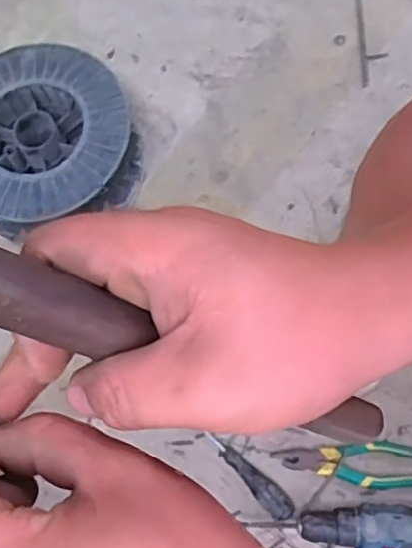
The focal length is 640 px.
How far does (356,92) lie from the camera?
1.041m

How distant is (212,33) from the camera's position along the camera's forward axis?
108.8 centimetres

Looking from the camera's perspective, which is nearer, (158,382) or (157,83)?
(158,382)

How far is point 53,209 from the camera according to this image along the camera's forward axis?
2.803ft

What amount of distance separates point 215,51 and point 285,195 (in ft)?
0.924

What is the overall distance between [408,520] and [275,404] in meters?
0.660

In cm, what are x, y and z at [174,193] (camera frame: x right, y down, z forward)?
(-4.7, -11.5, 95.0)

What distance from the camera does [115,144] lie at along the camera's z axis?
880 millimetres

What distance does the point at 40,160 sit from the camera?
0.932 meters

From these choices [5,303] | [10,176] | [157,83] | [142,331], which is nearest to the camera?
[5,303]

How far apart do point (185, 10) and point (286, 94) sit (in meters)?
0.231

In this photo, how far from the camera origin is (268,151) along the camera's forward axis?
0.996 metres

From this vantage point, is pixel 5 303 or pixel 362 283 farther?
pixel 362 283

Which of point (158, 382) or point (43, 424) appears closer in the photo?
point (158, 382)

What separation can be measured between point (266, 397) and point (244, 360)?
14mm

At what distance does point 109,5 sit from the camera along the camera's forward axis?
43.79 inches

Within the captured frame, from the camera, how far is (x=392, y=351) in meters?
0.211

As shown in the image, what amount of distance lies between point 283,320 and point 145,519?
2.81 inches

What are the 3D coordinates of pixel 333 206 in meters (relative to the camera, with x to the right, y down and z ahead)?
(0.186, -0.096, 0.962)

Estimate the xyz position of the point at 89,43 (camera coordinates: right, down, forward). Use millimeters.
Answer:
(-192, -371, 1082)

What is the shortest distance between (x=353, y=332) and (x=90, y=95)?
2.583 feet

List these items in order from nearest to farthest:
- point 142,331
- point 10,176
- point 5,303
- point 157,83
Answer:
point 5,303
point 142,331
point 10,176
point 157,83

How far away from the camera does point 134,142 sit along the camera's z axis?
100.4cm
